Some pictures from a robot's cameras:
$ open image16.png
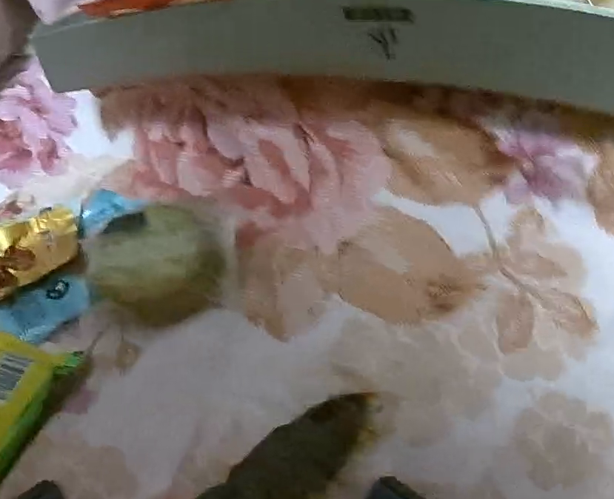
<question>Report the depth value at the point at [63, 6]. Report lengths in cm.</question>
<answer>40.0 centimetres</answer>
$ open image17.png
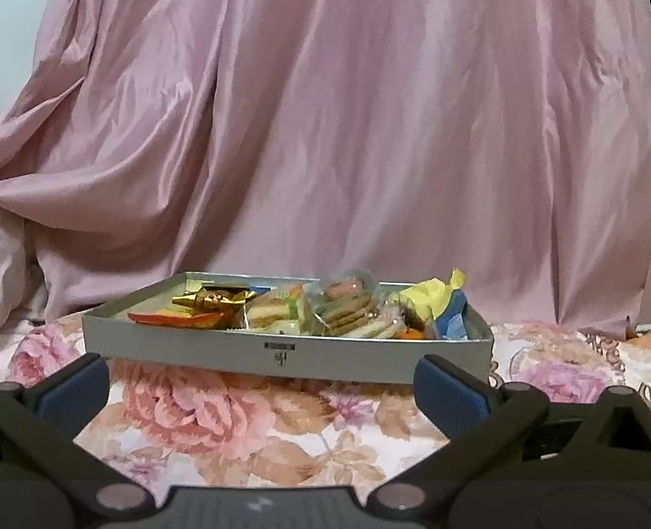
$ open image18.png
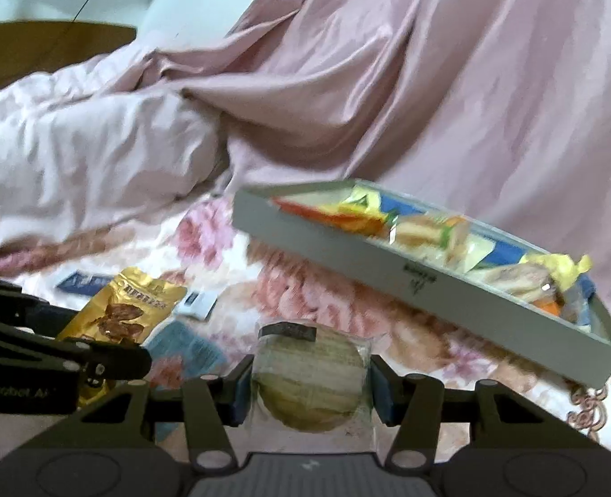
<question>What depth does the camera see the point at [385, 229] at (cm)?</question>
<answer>23.7 centimetres</answer>
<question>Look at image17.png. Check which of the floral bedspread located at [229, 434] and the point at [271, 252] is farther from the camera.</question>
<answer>the point at [271, 252]</answer>
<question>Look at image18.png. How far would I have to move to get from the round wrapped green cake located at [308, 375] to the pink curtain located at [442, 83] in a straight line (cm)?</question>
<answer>56.2 centimetres</answer>
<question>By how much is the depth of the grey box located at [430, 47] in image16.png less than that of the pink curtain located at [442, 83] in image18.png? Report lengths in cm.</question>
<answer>31.9 centimetres</answer>
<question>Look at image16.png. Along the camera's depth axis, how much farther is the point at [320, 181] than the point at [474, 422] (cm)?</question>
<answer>9.2 centimetres</answer>
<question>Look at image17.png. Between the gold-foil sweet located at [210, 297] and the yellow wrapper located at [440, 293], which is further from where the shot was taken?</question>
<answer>the yellow wrapper</answer>
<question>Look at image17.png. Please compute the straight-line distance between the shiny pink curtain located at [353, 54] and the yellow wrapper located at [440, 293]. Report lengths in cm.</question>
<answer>39.6 centimetres</answer>
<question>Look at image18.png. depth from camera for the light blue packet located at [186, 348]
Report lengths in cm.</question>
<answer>22.1 centimetres</answer>
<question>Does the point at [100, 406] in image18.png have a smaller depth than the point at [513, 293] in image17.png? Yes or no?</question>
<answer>yes</answer>
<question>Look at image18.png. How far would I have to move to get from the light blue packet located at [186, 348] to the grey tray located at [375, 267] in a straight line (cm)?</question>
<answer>14.8 centimetres</answer>
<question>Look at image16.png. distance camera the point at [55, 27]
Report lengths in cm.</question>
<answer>25.7 centimetres</answer>
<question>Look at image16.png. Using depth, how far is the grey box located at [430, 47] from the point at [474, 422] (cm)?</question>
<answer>12.2 centimetres</answer>
